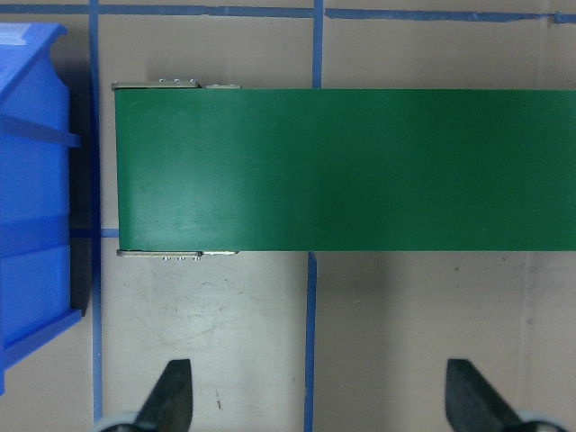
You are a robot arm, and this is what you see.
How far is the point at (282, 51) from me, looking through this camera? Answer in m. 0.447 metres
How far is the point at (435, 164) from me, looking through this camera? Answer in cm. 39.1 centimetres
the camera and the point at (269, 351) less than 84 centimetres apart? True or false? True
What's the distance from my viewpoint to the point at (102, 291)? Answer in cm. 46.5 centimetres
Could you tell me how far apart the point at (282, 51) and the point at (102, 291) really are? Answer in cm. 32.9 centimetres
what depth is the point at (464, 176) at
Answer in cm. 39.2 centimetres
